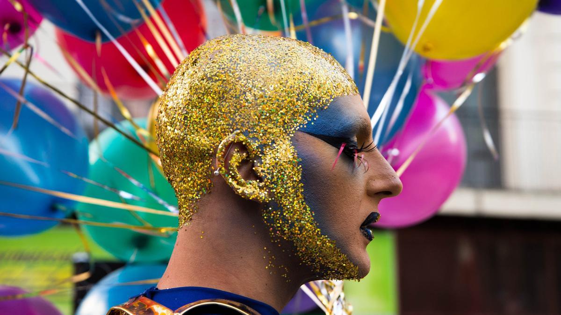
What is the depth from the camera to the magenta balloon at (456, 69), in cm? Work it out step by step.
Opposite edges: (422, 70), (495, 62)
True span parallel to the image plane: about 31.1 cm
Span in pixels = sqrt((495 - 422)^2 + (70 - 62)^2) = 73 px
Focal length: about 730 px
Depth = focal length * true span / span in pixels = 730 * 31.1 / 73 = 311.0 cm
